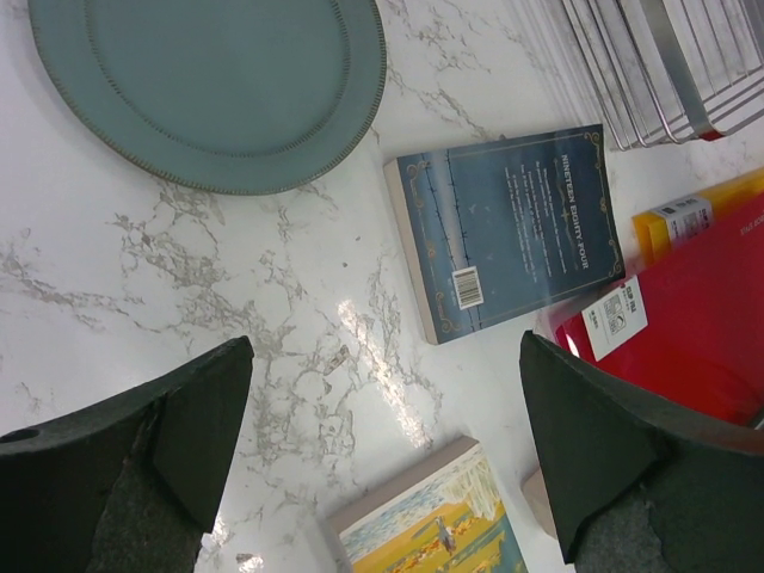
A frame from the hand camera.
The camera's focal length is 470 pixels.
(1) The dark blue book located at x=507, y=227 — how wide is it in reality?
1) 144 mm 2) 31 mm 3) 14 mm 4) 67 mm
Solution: 1)
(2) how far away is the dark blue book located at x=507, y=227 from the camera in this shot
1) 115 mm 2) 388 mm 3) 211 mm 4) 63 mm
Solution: 2)
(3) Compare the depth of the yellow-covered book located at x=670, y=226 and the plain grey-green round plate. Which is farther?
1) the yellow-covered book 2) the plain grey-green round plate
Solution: 1)
